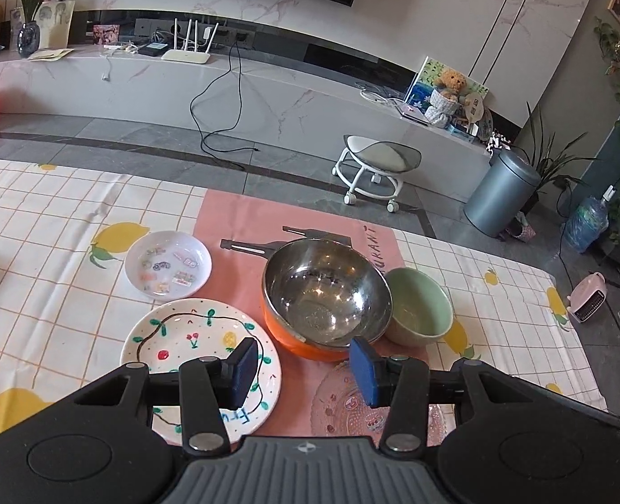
the spot at pixel (x=84, y=93) z distance from camera:
4 ft.
true distance the spot at pixel (x=84, y=93) to the spot at pixel (x=251, y=289):
5 ft.
real distance the spot at pixel (x=59, y=134) to the spot at pixel (x=270, y=98):
3 ft.
distance camera to the spot at pixel (x=326, y=151):
5 ft.
depth to the spot at pixel (x=59, y=134):
3 ft.
nearer of the spot at pixel (x=488, y=52) and the spot at pixel (x=251, y=289):
The spot at pixel (x=251, y=289).
